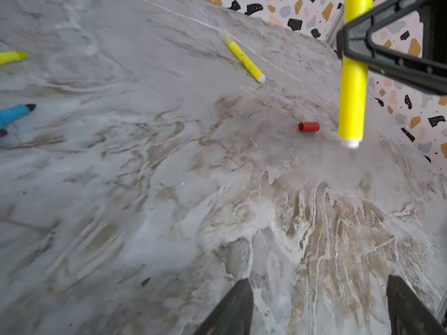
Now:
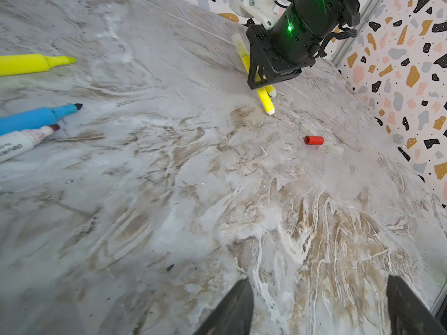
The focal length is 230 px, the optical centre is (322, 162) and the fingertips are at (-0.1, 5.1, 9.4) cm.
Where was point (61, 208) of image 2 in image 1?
[11, 225]
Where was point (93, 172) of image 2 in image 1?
[51, 181]
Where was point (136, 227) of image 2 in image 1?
[104, 239]
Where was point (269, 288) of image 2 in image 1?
[262, 294]
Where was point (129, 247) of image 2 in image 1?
[95, 262]
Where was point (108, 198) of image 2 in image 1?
[69, 208]
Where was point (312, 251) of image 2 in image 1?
[310, 248]
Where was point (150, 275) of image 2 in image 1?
[121, 293]
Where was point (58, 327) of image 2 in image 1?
out of view
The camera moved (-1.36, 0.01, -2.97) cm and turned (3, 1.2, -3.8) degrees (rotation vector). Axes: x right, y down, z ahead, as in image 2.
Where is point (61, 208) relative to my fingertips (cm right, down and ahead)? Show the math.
Match in image 1: (11, 225)
Lens distortion: small
Corrected for the turn = (11, 225) rotated by (-3, -1.2, 3.8) degrees = (-12, 218)
Shift in x = -12 - 61 = -73 px
Pixels from centre = -12 - 322 = -334 px
Depth = (focal length * move right - pixels from centre * move ahead) / shift = (230 * (-1.36) - (-334) * (-2.97)) / (-73) = (-312.8 - 991.98) / (-73) = -1304.78 / (-73) = 17.9 cm
Right of the camera ≈ -20.4 cm
Down from the camera ≈ 3.3 cm
From the fingertips = (right, down, depth) - fingertips = (-20.4, 3.3, 17.9) - (-0.1, 5.1, 9.4) = (-20.3, -1.8, 8.5) cm
Between the fingers? no
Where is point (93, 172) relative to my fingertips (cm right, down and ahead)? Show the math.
Match in image 1: (51, 181)
Lens distortion: small
Corrected for the turn = (51, 181) rotated by (-3, -1.2, 3.8) degrees = (37, 175)
Shift in x = 37 - 93 = -56 px
Pixels from centre = 37 - 322 = -285 px
Depth = (focal length * move right - pixels from centre * move ahead) / shift = (230 * (-1.36) - (-285) * (-2.97)) / (-56) = (-312.8 - 846.45) / (-56) = -1159.25 / (-56) = 20.7 cm
Right of the camera = (x - centre x) * depth / focal length = (93 - 322) * 20.7 / 230 = -20.6 cm
Down from the camera = (y - centre y) * depth / focal length = (172 - 162) * 20.7 / 230 = 0.9 cm
From the fingertips = (right, down, depth) - fingertips = (-20.6, 0.9, 20.7) - (-0.1, 5.1, 9.4) = (-20.5, -4.2, 11.3) cm
Between the fingers? no
